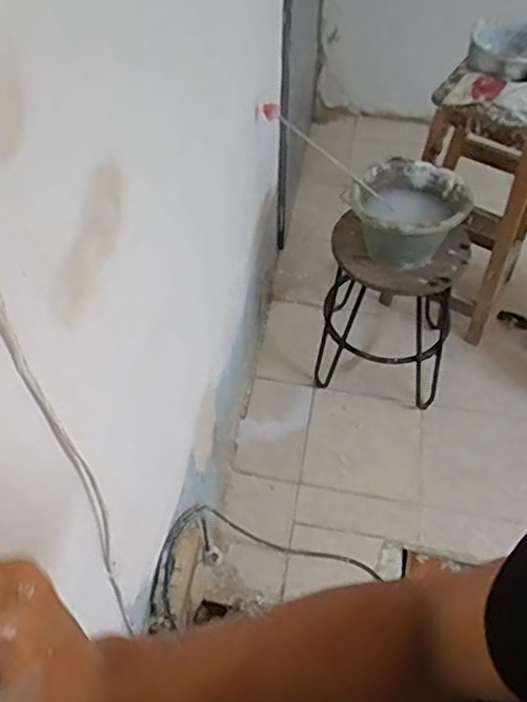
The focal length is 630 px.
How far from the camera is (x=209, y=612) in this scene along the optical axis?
1359mm

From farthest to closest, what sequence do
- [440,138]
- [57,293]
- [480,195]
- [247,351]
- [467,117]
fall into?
[480,195]
[247,351]
[440,138]
[467,117]
[57,293]

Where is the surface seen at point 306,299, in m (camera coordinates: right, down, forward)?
(0.123, -0.148, 1.792)

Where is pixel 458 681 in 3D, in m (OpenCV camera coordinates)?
(0.107, 0.182, 0.349)

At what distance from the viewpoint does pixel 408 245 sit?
125.9cm

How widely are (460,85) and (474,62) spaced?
9.0 centimetres

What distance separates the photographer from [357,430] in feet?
5.192

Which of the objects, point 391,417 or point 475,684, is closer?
point 475,684

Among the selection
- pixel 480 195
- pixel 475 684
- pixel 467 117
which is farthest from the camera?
pixel 480 195

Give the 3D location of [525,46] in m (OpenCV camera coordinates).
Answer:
(0.552, -0.641, 1.308)

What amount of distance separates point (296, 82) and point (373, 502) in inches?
58.08

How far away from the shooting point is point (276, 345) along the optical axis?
1677 mm

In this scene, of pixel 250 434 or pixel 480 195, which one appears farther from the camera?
pixel 480 195

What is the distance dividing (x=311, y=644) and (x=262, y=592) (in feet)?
3.561

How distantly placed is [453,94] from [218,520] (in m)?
1.033

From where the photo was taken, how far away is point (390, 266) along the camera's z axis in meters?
1.348

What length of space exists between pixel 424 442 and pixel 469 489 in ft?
0.502

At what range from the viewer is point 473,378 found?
165.5 cm

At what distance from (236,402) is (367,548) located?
1.494ft

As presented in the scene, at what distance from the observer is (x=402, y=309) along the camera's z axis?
5.671 ft

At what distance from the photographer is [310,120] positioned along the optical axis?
2.239m

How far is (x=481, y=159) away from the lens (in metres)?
1.574

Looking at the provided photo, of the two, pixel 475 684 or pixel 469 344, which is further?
pixel 469 344
